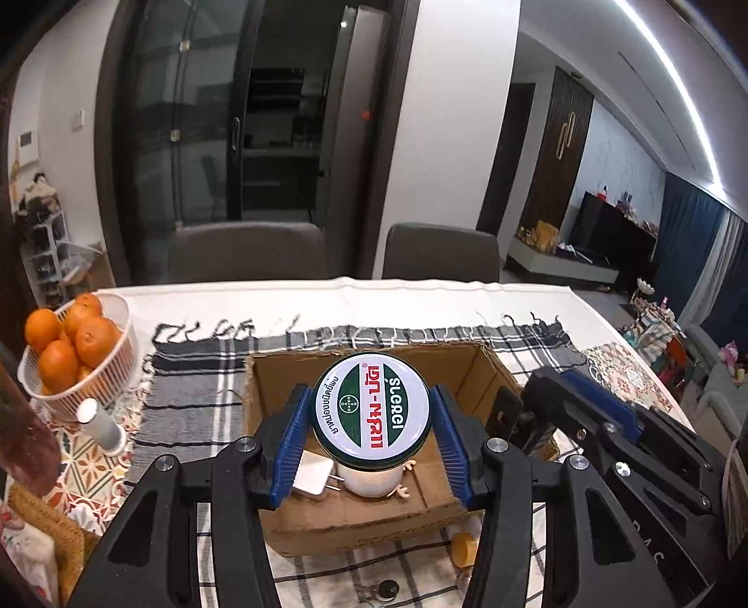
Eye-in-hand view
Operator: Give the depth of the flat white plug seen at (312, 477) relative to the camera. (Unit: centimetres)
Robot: It's about 25.1 centimetres away.
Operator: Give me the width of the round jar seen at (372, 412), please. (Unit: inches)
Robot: Close to 1.8 inches.
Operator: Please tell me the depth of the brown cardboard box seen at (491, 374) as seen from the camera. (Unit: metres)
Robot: Approximately 0.270 metres.
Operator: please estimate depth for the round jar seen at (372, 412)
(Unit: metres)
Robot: Around 0.104 metres.
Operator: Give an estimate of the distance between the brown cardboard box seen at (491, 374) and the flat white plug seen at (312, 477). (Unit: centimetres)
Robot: ~20.8 centimetres
